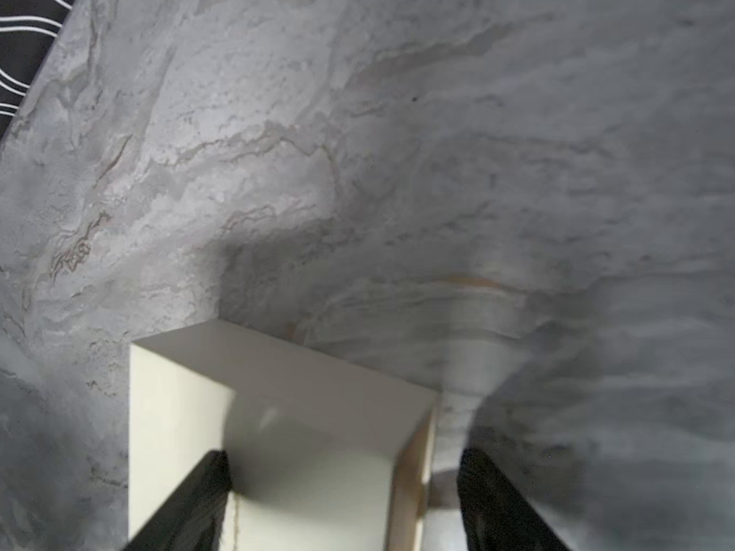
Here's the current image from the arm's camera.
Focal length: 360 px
- Which is further off, pixel (520, 144) or pixel (324, 162)?
= pixel (324, 162)
- Estimate the camera's range to pixel (79, 536). I need it in centimeters.
= 20.9
- Which one's nearer, pixel (151, 112) or pixel (427, 108)?
= pixel (427, 108)
- Estimate how far from the lens pixel (17, 72) is. I need it in centimeters.
= 21.1
- How distant is pixel (79, 536) from pixel (324, 162) (centimeters)?
= 25.7
- What is the distance between the camera and pixel (618, 17) (centimeters)?
= 8.1
